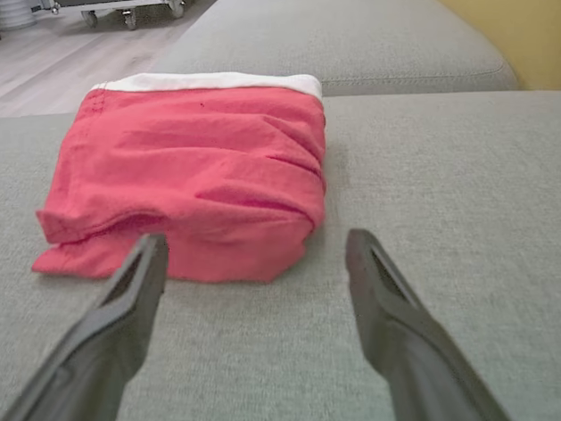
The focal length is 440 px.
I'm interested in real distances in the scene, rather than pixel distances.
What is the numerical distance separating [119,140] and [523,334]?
22.6cm

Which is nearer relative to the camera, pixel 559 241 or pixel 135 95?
pixel 559 241

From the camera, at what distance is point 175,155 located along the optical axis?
231mm

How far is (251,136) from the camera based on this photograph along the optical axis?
0.242 m

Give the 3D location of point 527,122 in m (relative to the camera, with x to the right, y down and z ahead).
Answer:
(0.194, -0.069, 0.358)

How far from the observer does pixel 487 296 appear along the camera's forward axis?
8.09 inches

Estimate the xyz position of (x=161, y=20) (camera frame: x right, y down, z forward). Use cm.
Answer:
(-74.6, -119.1, 270.3)

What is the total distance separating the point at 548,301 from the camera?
0.202 meters

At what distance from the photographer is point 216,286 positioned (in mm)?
215

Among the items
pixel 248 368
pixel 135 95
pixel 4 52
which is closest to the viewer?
pixel 248 368

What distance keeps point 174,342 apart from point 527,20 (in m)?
0.674

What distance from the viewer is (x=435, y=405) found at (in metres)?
0.067

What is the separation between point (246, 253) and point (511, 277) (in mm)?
126

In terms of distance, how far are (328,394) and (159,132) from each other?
0.166m

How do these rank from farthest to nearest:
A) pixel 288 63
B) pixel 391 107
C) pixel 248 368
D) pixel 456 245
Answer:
pixel 288 63 → pixel 391 107 → pixel 456 245 → pixel 248 368

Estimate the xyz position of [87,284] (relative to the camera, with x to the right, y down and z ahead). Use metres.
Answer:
(-0.099, 0.038, 0.220)

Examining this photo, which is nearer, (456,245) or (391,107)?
(456,245)

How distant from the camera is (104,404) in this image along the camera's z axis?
68 millimetres

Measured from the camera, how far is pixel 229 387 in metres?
0.175

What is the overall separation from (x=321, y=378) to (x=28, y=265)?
0.169 metres

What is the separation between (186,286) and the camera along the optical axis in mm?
215

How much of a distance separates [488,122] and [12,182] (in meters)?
0.369

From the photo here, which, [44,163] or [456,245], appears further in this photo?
[44,163]
